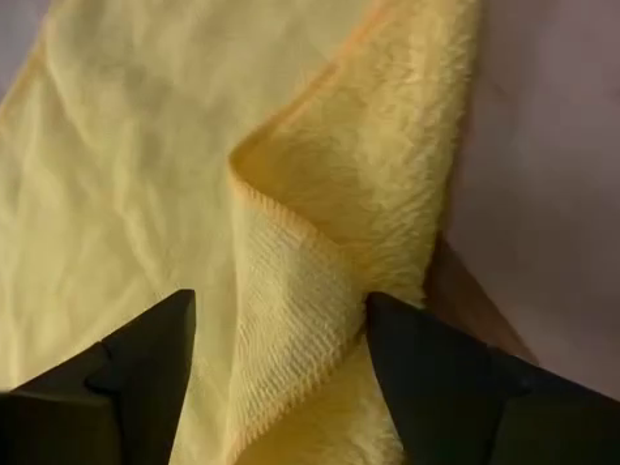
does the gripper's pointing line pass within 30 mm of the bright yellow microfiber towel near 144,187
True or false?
False.
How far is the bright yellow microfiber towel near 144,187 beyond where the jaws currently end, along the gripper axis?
Around 7.1 cm to go.
